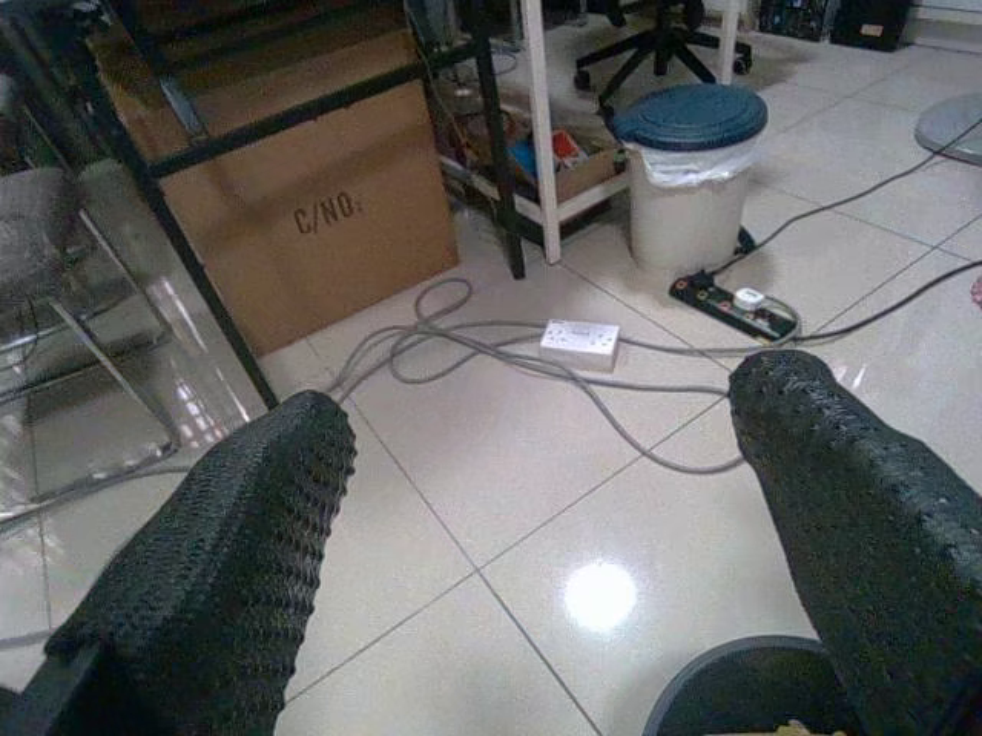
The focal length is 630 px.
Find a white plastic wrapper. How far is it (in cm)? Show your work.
Pixel: (669, 169)
Endpoints: (644, 166), (756, 159)
Apparent size = sqrt((756 - 644)^2 + (166 - 159)^2) = 112 px
True size: about 19.8 cm
Distance from the camera = focal length * true size / apparent size = 630 * 19.8 / 112 = 111.4 cm
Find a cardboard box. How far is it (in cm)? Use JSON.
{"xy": [318, 221], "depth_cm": 118.0}
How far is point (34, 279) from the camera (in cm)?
86.9
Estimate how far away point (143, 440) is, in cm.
115.6
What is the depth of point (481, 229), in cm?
150.4
